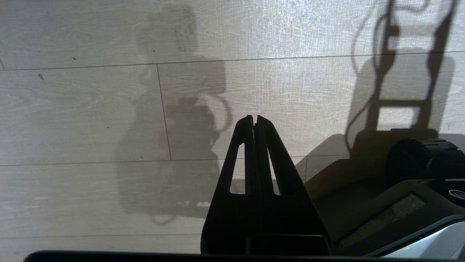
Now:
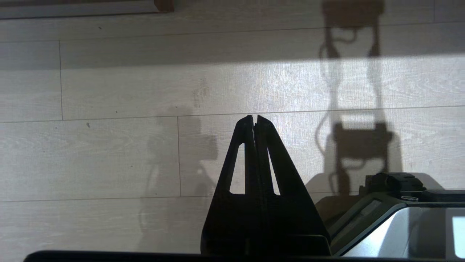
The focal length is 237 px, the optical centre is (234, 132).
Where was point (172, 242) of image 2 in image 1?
[166, 205]
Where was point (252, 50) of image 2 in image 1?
out of view
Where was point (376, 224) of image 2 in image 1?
[415, 235]
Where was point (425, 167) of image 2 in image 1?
[464, 127]
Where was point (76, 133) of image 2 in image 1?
[29, 87]
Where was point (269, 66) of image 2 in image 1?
out of view
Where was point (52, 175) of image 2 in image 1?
[15, 138]
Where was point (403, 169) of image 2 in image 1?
[439, 130]
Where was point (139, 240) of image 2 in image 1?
[131, 203]
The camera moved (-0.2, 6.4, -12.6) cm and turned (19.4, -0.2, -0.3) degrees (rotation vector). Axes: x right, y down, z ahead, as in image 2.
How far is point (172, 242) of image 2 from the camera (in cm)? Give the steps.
Match in image 1: (166, 205)
Lens distortion: small
Without the rotation = (166, 205) rotated by (-19.4, 0.2, 0.3) degrees = (153, 307)
Parallax in y = 307 - 242 = 65 px
Pixels from centre = 307 - 132 = 175 px
Depth = (focal length · move down - pixels from centre · move ahead) / parallax = (237 · 6.4 - 175 · (-12.6)) / 65 = (1516.8 - (-2205)) / 65 = 3721.8 / 65 = 57.3 cm
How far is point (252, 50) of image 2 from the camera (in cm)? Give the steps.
Match in image 1: out of view, so can't triangulate
Depth ≈ 56.5 cm
